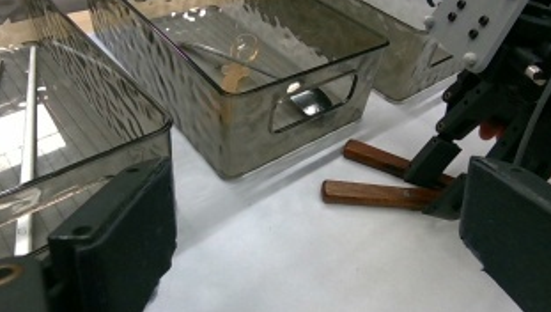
Operator: Looking at this photo, what's the depth of the point at (374, 210)? Tell me briefly.
Robot: Depth: 27.3 cm.
Operator: Looking at this photo, what's the depth of the point at (162, 96)? Tell me briefly.
Robot: Depth: 31.1 cm.
Operator: Looking at this photo, what's the depth of the point at (387, 156)? Tell me briefly.
Robot: Depth: 30.0 cm.
Operator: Looking at this photo, what's the depth of the point at (539, 206)? Tell me briefly.
Robot: Depth: 7.2 cm.
Operator: Looking at this photo, what's the depth of the point at (73, 82)? Tell me briefly.
Robot: Depth: 32.7 cm.
Operator: Looking at this photo, what's the depth of the point at (94, 48)? Tell me briefly.
Robot: Depth: 24.8 cm.
Operator: Measure the straight-line distance from the point at (387, 156) to the point at (374, 210). Tell me briefly.
Robot: Straight line: 4.9 cm.
